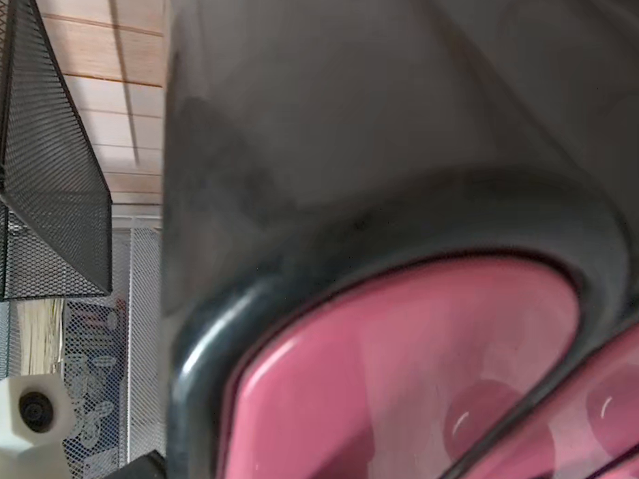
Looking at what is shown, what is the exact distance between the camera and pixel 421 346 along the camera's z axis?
0.066 m

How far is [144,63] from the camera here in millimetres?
397

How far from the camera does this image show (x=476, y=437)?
9.1cm

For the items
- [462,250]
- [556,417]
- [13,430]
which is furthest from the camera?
[13,430]

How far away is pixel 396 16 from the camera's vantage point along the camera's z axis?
8.2 centimetres

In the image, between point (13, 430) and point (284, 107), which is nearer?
point (284, 107)

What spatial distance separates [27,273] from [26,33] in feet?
1.067

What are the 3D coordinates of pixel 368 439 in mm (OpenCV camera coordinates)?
(9, 34, 80)

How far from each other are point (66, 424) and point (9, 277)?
13.40 inches

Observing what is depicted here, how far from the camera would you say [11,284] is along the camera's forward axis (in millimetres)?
489

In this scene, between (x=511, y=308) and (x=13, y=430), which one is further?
(x=13, y=430)

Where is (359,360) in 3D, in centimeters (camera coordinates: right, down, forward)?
(0.6, 1.6, 6.5)

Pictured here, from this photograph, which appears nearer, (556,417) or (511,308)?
(511,308)

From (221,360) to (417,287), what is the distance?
27mm

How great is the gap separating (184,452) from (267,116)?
0.167ft

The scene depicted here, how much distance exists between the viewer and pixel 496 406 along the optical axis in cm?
8.4

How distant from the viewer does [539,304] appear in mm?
66

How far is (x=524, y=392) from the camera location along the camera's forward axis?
3.24 inches

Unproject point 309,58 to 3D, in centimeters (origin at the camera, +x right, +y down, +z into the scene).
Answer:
(-0.2, -2.7, 7.5)

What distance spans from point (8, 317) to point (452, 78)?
1.932 feet

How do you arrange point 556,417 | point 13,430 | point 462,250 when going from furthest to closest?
point 13,430
point 556,417
point 462,250

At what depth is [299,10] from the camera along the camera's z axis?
8.3 cm
